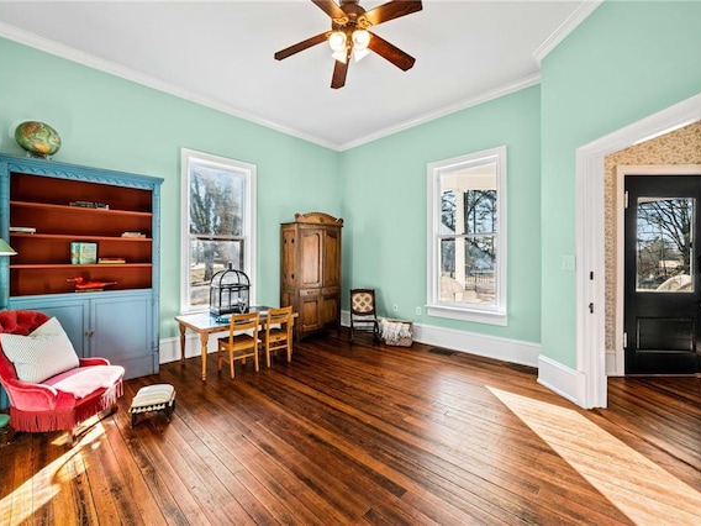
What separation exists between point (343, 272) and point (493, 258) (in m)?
2.57

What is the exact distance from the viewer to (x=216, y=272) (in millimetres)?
4305

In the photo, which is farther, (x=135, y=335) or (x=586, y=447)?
(x=135, y=335)

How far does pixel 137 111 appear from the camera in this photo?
3.61m

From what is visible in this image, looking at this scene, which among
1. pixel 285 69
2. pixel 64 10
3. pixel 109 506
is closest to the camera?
pixel 109 506

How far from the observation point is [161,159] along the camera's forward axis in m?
3.79

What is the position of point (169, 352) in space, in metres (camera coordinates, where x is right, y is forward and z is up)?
(-2.19, 3.83, -1.08)

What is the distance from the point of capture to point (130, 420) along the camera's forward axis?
8.15ft

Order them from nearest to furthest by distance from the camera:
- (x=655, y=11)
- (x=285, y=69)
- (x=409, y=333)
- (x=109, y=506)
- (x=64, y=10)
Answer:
(x=109, y=506) < (x=655, y=11) < (x=64, y=10) < (x=285, y=69) < (x=409, y=333)

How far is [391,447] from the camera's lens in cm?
219

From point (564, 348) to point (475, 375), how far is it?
893 mm

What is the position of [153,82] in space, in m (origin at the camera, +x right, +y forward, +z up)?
(-2.29, 3.68, 2.10)

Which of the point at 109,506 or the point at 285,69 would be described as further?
the point at 285,69

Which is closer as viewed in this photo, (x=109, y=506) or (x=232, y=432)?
(x=109, y=506)

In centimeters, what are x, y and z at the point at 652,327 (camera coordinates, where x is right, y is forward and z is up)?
(322, 355, -69)

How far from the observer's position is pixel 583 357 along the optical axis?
9.33 ft

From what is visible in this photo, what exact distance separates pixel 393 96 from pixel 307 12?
169cm

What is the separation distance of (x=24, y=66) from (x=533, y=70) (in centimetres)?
513

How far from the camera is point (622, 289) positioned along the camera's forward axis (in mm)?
3572

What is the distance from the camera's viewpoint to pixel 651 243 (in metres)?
3.53

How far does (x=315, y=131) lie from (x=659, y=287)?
4.87 meters

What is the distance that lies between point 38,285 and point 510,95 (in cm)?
546

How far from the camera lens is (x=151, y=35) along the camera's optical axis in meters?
2.96
